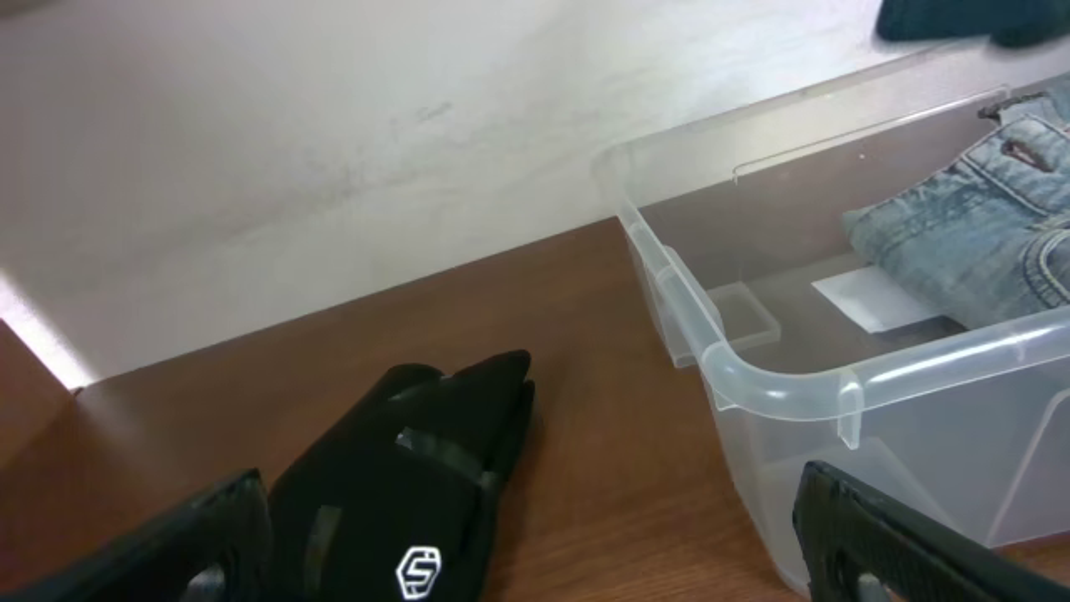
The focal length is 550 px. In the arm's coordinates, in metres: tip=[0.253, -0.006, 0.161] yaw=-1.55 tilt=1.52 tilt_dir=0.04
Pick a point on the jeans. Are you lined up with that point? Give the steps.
Jeans: pixel (1008, 281)
Going straight down, the gripper lands: below the picture
Offset right in the picture: about 0.211 m
Offset up in the picture: about 0.169 m
Picture right, in the arm's axes = (cos(yaw), sin(yaw)) = (cos(-1.55), sin(-1.55)) = (0.021, -1.000)
Picture up, in the arm's axes = (-sin(yaw), cos(yaw)) = (1.000, 0.021)
Move = offset right * picture right + offset up * picture up = 0.211 * (0.021, -1.000) + 0.169 * (1.000, 0.021) = (0.173, -0.207) m
Target = tip + move = (0.253, -0.006) + (0.173, -0.207) = (0.426, -0.213) m
Length of the move = sqrt(0.173^2 + (-0.207)^2) = 0.270 m
Lined up (within 0.02 m)? 0.270 >= 0.02, so no
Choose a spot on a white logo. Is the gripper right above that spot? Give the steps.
White logo: pixel (422, 562)
Going straight down, the gripper lands: below the picture
Offset right in the picture: about -0.091 m
Offset up in the picture: about 0.091 m
Picture right, in the arm's axes = (cos(yaw), sin(yaw)) = (cos(-1.55), sin(-1.55)) = (0.021, -1.000)
Picture up, in the arm's axes = (-sin(yaw), cos(yaw)) = (1.000, 0.021)
Move = offset right * picture right + offset up * picture up = -0.091 * (0.021, -1.000) + 0.091 * (1.000, 0.021) = (0.089, 0.093) m
Target = tip + move = (0.253, -0.006) + (0.089, 0.093) = (0.342, 0.087) m
Length of the move = sqrt(0.089^2 + 0.093^2) = 0.129 m
Lined up (within 0.02 m)? 0.129 >= 0.02, so no
